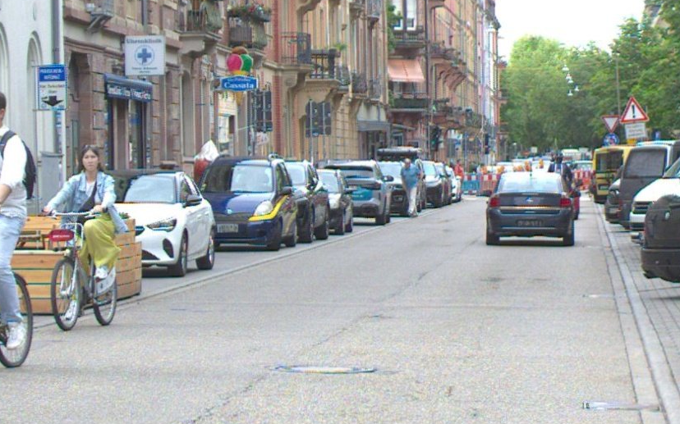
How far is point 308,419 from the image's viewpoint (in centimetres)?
1730

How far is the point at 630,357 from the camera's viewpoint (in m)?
22.7

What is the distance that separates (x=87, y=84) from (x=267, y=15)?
1206 inches

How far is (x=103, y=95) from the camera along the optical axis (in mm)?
52175

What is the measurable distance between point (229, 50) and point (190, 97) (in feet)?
15.4

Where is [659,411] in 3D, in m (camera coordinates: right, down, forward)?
(2.08, 1.29, 18.39)

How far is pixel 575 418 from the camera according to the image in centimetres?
1774

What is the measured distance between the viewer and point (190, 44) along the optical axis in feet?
202

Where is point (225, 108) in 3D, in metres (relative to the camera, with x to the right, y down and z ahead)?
(-2.78, -2.50, 68.11)

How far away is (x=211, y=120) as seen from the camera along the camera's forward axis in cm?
6671

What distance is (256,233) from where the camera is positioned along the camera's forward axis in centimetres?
4895

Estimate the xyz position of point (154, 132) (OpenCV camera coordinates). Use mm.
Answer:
(-3776, -1610, 57380)

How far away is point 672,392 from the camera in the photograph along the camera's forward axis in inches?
780

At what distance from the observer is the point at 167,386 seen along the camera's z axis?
19.3 meters

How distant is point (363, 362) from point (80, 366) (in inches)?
91.6
